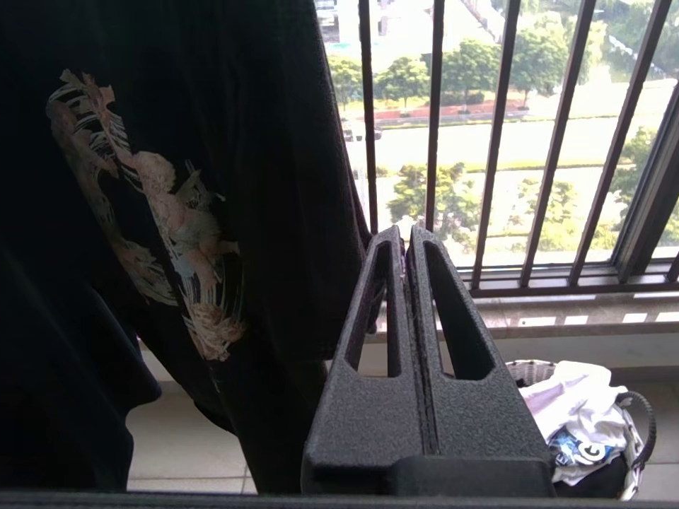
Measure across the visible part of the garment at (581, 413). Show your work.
Real size: about 21.3 cm
Endpoints: (562, 361), (601, 467)
Size in pixels = sqrt((601 - 562)^2 + (467 - 361)^2) = 113 px
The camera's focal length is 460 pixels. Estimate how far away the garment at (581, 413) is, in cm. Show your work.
Depth = focal length * real size / size in pixels = 460 * 21.3 / 113 = 86.7 cm
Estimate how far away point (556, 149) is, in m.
0.950
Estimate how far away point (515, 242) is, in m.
1.152
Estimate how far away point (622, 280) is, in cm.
117.9
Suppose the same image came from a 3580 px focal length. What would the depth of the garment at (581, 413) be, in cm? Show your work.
Depth = focal length * real size / size in pixels = 3580 * 21.3 / 113 = 674.8 cm
